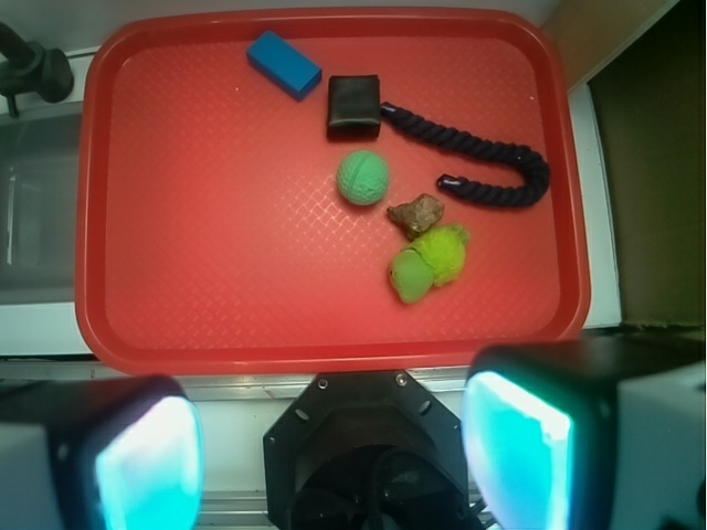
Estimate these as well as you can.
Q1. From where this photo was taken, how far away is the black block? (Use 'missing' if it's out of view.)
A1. Approximately 301 millimeters

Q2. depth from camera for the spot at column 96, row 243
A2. Approximately 297 millimeters

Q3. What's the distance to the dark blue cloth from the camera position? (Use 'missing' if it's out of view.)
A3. missing

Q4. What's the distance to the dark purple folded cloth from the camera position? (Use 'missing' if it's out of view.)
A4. missing

